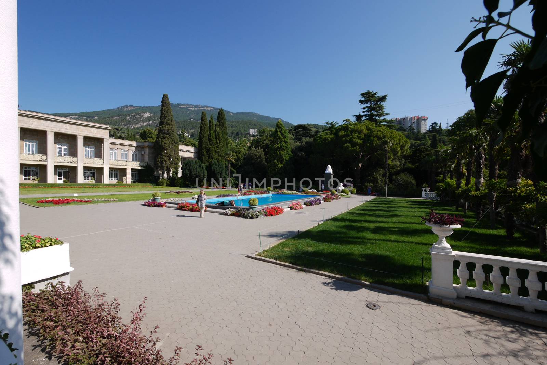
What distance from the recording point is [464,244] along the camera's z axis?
919cm

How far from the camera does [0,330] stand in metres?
2.85

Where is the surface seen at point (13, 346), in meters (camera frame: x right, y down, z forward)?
(-2.80, 1.77, 3.01)

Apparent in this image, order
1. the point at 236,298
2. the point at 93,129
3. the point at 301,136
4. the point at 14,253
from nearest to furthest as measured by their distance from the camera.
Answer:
the point at 14,253 → the point at 236,298 → the point at 93,129 → the point at 301,136

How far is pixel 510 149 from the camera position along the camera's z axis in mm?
9938

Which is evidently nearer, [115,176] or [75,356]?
[75,356]

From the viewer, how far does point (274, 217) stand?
1645cm

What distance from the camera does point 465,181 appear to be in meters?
20.4

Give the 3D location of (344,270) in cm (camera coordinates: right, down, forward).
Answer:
(173, 216, 679)

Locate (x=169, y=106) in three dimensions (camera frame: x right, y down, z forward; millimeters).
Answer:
(-18000, -13285, 48406)

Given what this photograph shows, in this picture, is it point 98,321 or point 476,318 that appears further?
point 476,318

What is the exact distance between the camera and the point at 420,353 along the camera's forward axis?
3.87 metres

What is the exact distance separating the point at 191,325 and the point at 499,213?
59.0ft

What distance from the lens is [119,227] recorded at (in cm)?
1251

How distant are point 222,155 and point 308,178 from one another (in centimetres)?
1913

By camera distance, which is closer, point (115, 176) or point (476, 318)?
point (476, 318)

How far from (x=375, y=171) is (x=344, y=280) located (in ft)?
115

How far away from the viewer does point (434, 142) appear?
184 ft

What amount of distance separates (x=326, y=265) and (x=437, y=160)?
31412mm

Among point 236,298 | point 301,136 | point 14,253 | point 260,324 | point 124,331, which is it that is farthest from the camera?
point 301,136

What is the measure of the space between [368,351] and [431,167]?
126 ft

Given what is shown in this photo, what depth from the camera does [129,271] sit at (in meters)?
6.91

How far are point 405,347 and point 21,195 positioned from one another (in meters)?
34.0
